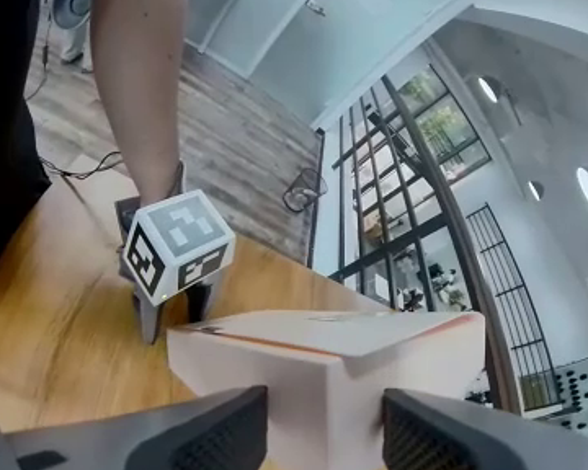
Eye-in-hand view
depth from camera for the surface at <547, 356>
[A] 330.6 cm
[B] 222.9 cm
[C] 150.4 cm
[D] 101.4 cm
[A]
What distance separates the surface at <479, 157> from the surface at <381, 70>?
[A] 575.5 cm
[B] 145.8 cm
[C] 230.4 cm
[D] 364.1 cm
[A]
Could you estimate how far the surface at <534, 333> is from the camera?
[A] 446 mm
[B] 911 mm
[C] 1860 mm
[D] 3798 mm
[D]
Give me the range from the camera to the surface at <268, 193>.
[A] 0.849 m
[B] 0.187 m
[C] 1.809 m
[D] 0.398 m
[C]
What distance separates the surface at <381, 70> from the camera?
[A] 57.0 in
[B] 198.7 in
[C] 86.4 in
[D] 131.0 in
[C]
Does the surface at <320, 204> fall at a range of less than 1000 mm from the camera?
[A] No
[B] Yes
[A]
